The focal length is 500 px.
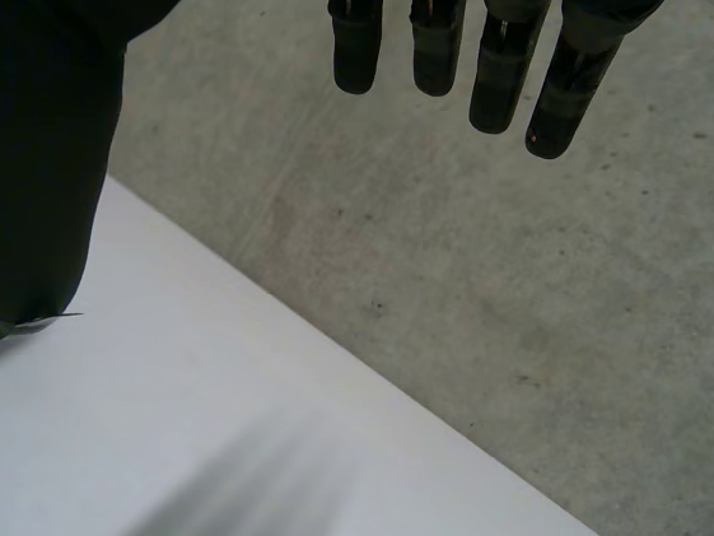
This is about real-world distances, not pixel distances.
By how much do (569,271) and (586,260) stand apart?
2.3cm

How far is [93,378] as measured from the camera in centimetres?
35.5

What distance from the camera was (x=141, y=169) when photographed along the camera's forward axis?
743 mm

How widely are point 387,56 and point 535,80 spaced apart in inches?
7.13

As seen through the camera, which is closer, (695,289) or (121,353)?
(121,353)

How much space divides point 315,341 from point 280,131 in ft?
0.943

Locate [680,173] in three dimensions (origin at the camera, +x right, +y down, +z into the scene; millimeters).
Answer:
(359, -105, 567)

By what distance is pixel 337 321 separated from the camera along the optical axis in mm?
690

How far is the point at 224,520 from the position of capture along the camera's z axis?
12.41 inches

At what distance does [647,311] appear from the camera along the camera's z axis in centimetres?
59.1

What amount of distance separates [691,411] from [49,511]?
64.4 centimetres

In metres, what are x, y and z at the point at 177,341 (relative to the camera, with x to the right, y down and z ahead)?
(-0.167, 0.069, 0.460)

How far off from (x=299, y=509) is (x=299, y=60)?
0.545 m

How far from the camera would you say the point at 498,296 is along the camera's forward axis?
2.073 ft

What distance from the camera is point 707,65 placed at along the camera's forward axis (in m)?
0.550

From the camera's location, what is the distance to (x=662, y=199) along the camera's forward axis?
574 mm

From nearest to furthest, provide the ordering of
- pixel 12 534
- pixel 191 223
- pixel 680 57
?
pixel 12 534 < pixel 680 57 < pixel 191 223

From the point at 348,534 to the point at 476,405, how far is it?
32.9 cm

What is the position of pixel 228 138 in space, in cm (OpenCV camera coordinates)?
(-18.2, -18.4, 70.2)

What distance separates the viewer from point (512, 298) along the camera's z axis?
62.8 centimetres

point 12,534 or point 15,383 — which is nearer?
point 12,534

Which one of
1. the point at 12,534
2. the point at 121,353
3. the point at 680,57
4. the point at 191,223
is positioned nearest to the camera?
the point at 12,534

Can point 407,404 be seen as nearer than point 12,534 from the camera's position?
No
